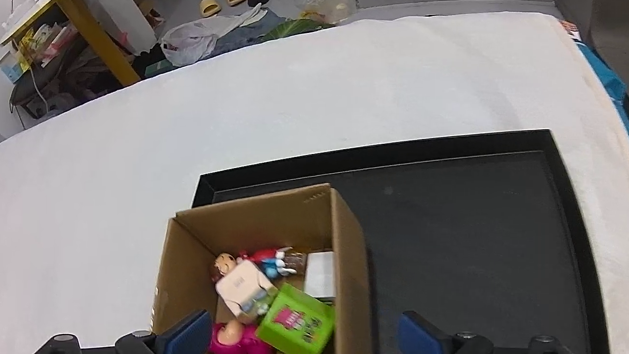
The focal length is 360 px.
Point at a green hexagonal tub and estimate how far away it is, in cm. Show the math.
Pixel: (296, 333)
Edges: (268, 309), (327, 342)
Apparent size = √((327 - 268)² + (342 - 309)²) = 68 px
True size ≈ 5.4 cm
Distance from the camera = focal length × true size / apparent size = 360 × 5.4 / 68 = 28.6 cm
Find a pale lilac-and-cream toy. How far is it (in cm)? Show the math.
Pixel: (245, 289)
Edges: (228, 308), (265, 275)
Apparent size = √((265 - 228)² + (308 - 275)²) = 50 px
True size ≈ 4.3 cm
Distance from the camera = focal length × true size / apparent size = 360 × 4.3 / 50 = 31.0 cm
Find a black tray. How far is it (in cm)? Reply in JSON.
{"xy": [487, 248], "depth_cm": 31.9}
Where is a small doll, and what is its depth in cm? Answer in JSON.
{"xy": [224, 265], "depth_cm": 33.7}
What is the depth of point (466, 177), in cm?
35.9
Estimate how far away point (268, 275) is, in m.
0.319
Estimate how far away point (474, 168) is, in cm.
36.0
